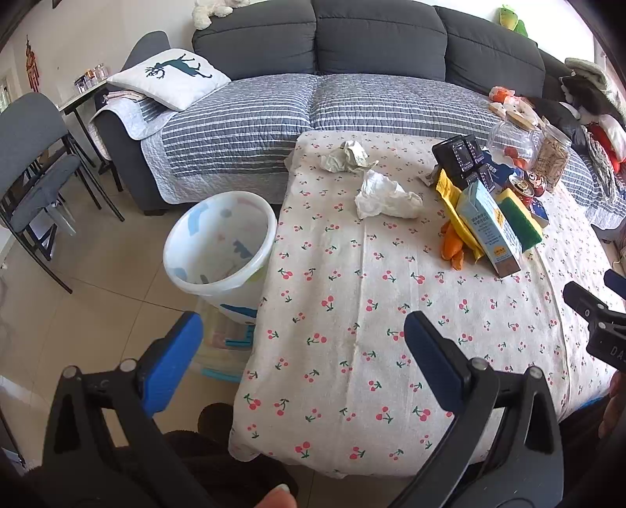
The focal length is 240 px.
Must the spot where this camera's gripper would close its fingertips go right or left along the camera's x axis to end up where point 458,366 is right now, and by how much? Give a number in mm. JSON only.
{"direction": "right", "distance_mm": 53}

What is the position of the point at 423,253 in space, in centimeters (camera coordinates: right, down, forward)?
(15.2, 0.9, 27.7)

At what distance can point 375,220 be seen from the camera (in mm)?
319

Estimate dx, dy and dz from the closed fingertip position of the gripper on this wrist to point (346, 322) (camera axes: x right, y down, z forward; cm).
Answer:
(4.4, 4.2, 9.9)

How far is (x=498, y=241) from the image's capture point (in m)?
0.214

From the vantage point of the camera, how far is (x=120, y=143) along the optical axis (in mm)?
609

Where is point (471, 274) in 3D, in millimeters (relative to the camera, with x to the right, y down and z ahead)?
(211, 35, 247)

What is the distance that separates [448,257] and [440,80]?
0.972 metres

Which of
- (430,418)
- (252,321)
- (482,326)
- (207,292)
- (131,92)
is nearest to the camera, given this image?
(430,418)

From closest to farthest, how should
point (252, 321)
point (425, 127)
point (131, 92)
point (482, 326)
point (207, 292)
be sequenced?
point (482, 326) < point (207, 292) < point (252, 321) < point (425, 127) < point (131, 92)

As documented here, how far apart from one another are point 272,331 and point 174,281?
165 mm

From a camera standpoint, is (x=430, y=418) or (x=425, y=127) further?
(x=425, y=127)

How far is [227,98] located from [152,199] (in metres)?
0.492

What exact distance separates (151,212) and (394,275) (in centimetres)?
102.1

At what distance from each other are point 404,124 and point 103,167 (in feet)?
7.040

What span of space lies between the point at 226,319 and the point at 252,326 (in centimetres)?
6.0

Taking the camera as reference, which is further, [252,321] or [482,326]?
[252,321]

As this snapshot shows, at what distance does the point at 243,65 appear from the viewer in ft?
2.600

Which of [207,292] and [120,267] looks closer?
[207,292]

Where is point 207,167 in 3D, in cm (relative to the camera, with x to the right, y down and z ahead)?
(-28.3, -23.4, 64.6)

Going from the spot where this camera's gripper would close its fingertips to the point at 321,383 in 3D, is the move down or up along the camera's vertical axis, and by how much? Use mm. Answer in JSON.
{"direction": "down", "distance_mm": 90}

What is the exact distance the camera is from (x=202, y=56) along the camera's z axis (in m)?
0.751

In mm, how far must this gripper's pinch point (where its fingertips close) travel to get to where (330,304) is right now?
122

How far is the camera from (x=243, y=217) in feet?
1.407

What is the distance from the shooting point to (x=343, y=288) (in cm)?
25.6

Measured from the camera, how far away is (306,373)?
0.662 feet

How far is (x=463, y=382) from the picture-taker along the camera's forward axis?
55mm
